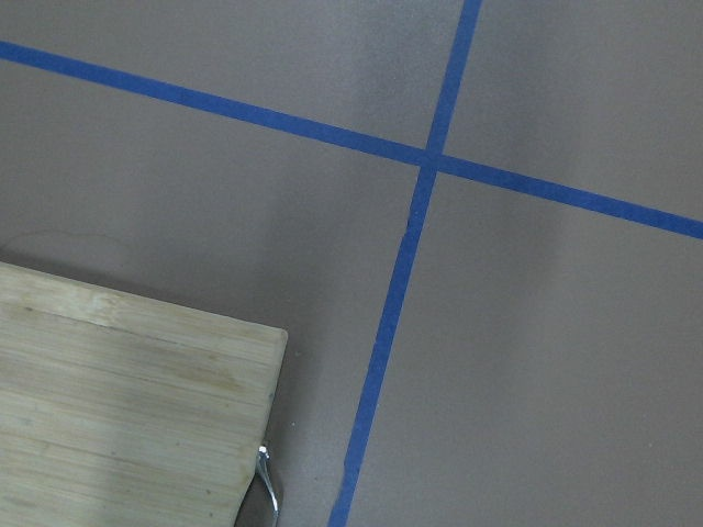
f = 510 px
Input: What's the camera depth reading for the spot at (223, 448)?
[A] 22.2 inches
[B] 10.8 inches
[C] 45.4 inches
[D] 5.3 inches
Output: B
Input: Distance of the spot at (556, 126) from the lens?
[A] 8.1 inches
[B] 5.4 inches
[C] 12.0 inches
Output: C
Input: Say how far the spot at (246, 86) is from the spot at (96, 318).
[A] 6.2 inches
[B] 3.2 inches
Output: A
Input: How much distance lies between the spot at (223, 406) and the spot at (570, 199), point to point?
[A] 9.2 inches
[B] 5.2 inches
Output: A
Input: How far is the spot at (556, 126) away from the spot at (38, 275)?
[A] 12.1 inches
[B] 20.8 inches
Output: A
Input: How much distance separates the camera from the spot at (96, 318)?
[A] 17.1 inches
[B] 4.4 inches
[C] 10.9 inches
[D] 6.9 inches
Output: C
